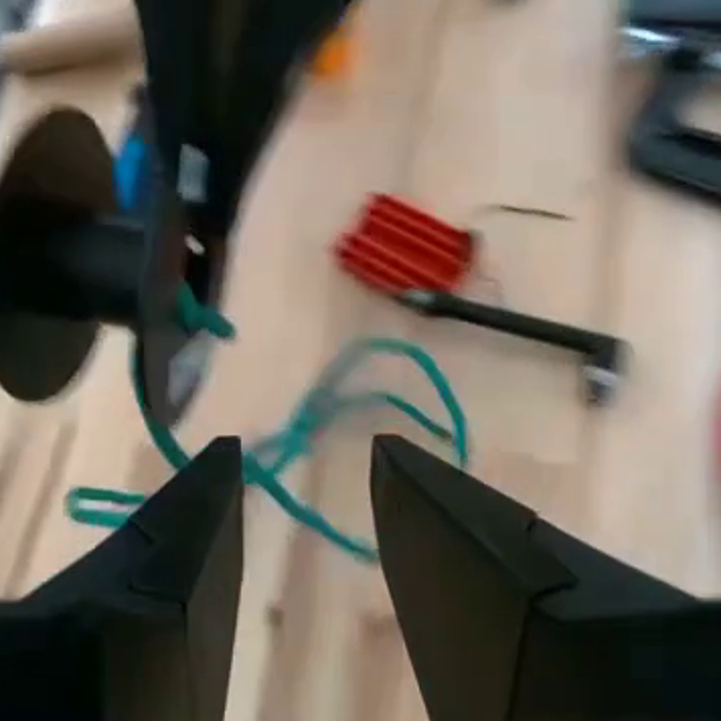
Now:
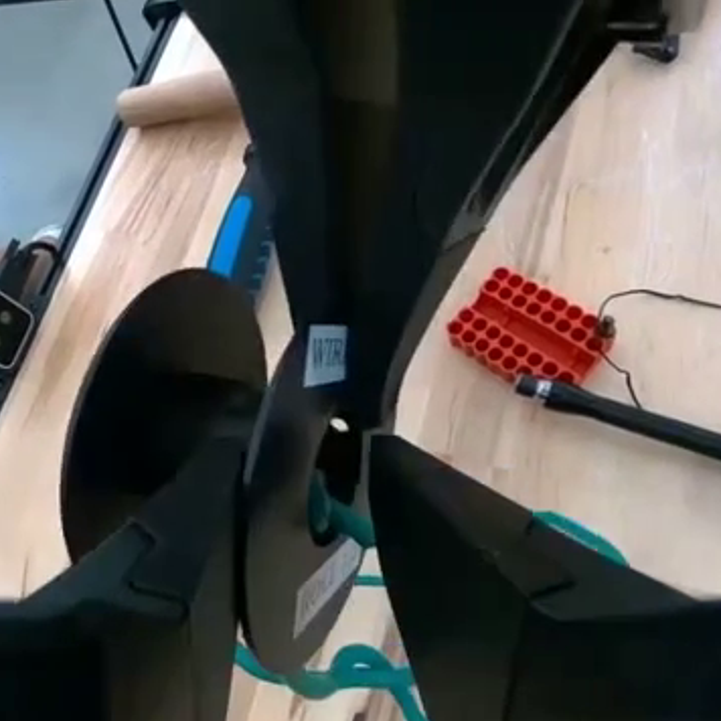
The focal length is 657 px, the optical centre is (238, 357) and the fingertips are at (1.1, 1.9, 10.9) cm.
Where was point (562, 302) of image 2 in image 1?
[433, 221]
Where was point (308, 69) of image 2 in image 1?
out of view
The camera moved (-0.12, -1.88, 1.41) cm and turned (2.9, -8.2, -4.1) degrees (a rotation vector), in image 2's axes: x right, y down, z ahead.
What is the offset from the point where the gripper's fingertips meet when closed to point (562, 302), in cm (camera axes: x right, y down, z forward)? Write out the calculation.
Match in image 1: (433, 221)
Lens distortion: small
Corrected for the turn = (433, 221) rotated by (-2.9, 8.2, 4.1) degrees = (547, 267)
Shift in y = 267 - 302 = -35 px
Pixels from centre = 267 - 357 = -90 px
Depth = (focal length × move down - pixels from centre × move ahead) / shift = (657 × (-1.88) - (-90) × 1.41) / (-35) = (-1235.16 - (-126.9)) / (-35) = -1108.26 / (-35) = 31.7 cm
Right of the camera = (x - centre x) × depth / focal length = (562 - 238) × 31.7 / 657 = 15.6 cm
Down from the camera = (y - centre y) × depth / focal length = (302 - 357) × 31.7 / 657 = -2.7 cm
From the fingertips = (right, down, depth) - fingertips = (15.6, -2.7, 31.7) - (1.1, 1.9, 10.9) = (14.5, -4.6, 20.8) cm
Would the fingertips close on that exact spot? no
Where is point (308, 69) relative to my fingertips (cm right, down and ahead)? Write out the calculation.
Match in image 1: out of view, so can't triangulate
Depth by eye ≈ 9.0 cm
Right of the camera = (x - centre x) × depth / focal length = (308 - 238) × 9.0 / 657 = 1.0 cm
Down from the camera = (y - centre y) × depth / focal length = (69 - 357) × 9.0 / 657 = -3.9 cm
From the fingertips = (right, down, depth) - fingertips = (1.0, -3.9, 9.0) - (1.1, 1.9, 10.9) = (-0.1, -5.8, -1.9) cm
Would the fingertips close on that exact spot? no
